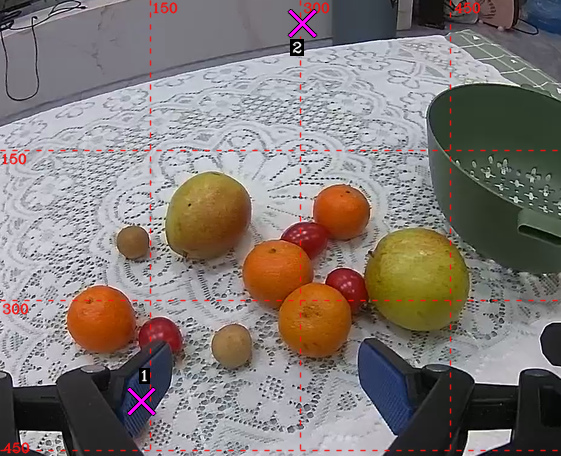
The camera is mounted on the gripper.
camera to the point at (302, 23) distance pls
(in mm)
1669
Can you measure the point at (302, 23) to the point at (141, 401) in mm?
1785
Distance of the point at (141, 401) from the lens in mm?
107
